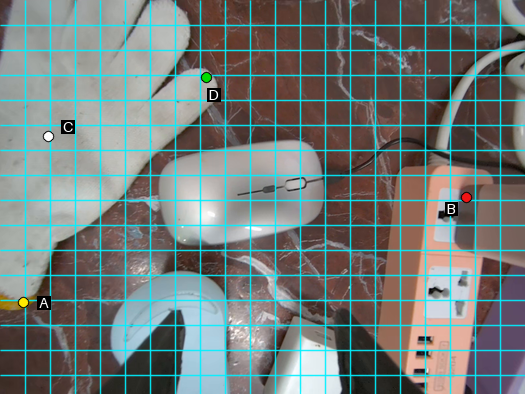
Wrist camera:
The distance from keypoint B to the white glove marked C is 26.5 cm.
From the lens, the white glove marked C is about 13.2 cm away.
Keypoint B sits 14.6 cm from the camera.
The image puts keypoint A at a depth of 13.4 cm.
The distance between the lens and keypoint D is 14.7 cm.
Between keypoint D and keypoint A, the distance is 17.5 cm.
